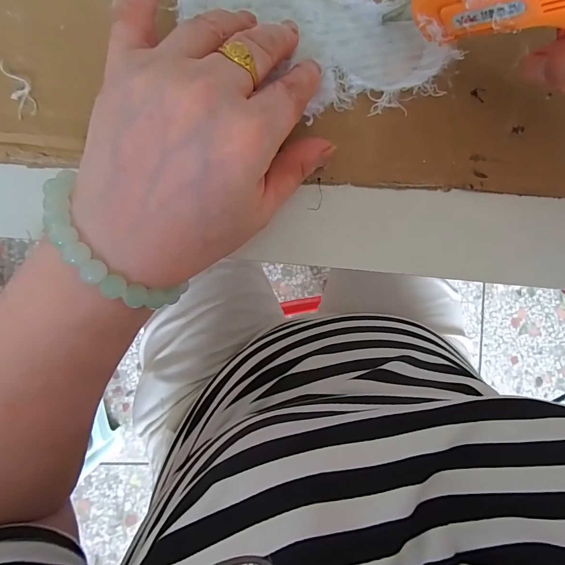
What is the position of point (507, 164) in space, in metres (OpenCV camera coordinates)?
(0.134, -0.071, 0.211)

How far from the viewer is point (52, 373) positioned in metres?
0.178

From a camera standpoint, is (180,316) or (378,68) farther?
(180,316)

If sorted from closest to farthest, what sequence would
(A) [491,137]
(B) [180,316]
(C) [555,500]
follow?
(C) [555,500] → (A) [491,137] → (B) [180,316]

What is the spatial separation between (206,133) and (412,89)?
129mm

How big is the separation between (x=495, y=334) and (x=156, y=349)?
3.262 feet

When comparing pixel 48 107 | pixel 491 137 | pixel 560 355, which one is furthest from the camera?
pixel 560 355

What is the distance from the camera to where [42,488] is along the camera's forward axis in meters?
0.198

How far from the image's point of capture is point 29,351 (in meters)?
0.171

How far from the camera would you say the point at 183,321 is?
15.41 inches

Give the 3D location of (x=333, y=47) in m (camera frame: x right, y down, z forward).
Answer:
(0.028, -0.129, 0.196)

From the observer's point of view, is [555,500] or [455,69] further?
[455,69]

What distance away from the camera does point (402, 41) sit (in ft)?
0.651

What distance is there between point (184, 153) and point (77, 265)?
0.201 feet

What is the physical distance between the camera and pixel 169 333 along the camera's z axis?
0.394m

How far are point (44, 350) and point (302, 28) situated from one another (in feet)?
0.669

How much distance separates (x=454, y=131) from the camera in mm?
209

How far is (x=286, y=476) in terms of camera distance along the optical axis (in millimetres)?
156

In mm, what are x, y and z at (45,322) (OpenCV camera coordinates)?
(-99, 16, 166)

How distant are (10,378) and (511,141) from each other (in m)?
0.284

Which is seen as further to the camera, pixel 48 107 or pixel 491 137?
pixel 491 137

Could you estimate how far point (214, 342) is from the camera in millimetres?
390

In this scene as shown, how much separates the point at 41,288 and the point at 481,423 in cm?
20.0
